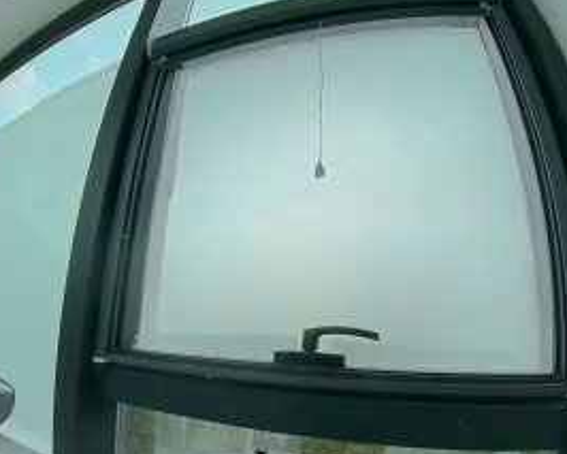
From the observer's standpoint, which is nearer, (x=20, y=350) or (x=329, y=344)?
(x=329, y=344)

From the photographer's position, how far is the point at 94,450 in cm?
48.9

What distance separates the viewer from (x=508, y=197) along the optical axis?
0.53 meters

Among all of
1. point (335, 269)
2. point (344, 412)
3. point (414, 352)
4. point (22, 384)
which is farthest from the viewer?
point (22, 384)

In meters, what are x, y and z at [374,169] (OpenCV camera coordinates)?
(0.172, -0.112, 0.616)

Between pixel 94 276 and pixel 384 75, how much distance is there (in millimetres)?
743

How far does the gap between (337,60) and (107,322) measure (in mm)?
764

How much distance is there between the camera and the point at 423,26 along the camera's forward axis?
70.9cm

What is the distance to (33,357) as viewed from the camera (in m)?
0.68

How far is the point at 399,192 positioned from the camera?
0.59 m

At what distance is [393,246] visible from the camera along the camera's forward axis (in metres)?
0.55

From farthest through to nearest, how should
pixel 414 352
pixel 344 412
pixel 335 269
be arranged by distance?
pixel 335 269, pixel 414 352, pixel 344 412

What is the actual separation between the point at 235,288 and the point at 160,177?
34.6 centimetres

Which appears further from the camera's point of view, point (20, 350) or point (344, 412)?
point (20, 350)

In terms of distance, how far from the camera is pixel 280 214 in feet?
2.07

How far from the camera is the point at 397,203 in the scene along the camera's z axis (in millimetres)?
580

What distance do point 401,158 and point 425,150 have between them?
1.94 inches

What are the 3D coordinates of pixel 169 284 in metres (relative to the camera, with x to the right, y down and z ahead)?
(-0.239, 0.116, 0.640)

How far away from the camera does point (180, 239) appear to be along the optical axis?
2.203 ft

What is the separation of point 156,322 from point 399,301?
478 mm

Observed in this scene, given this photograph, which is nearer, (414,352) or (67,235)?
(414,352)

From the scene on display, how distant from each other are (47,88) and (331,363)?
145.3cm

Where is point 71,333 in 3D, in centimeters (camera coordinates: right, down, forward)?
(-42.1, 19.6, 53.3)
